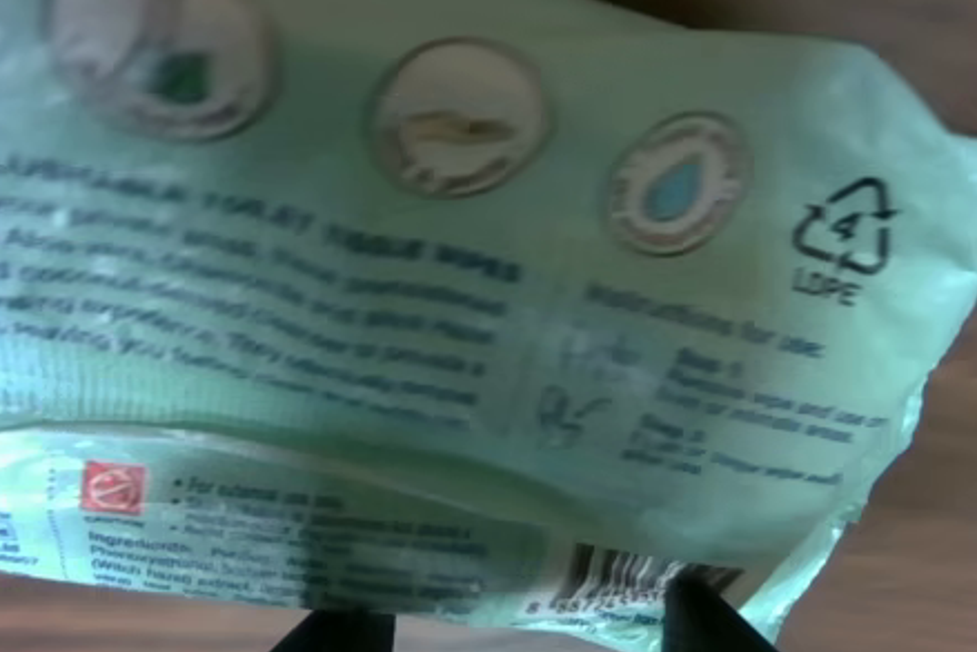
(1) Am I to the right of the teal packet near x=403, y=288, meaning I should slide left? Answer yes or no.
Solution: yes
